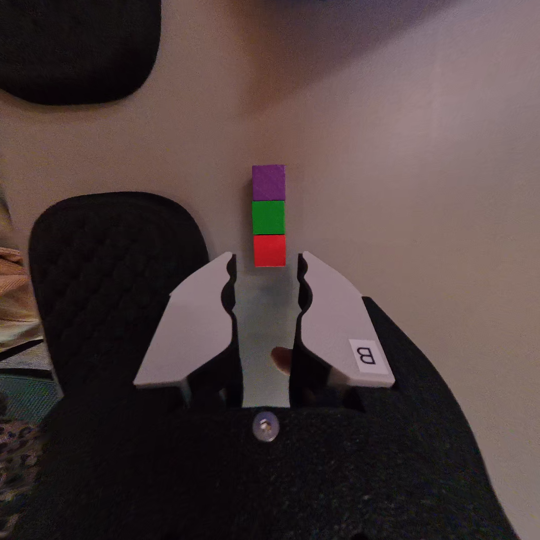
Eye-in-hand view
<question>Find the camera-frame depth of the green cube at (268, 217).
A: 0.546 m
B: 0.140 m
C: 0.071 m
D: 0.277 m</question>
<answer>B</answer>
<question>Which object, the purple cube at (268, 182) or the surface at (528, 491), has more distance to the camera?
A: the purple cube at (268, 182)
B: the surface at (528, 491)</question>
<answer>B</answer>
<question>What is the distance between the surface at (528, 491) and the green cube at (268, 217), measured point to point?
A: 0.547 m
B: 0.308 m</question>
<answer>B</answer>
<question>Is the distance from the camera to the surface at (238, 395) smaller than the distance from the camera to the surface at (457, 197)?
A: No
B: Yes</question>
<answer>A</answer>
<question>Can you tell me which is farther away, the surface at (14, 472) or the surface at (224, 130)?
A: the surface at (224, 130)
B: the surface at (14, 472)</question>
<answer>B</answer>
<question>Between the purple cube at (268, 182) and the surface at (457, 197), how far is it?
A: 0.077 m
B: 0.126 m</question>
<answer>B</answer>
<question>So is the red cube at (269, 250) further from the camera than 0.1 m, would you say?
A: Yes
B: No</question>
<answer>A</answer>
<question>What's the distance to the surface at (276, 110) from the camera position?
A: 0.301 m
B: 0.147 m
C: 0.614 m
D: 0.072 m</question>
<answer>B</answer>
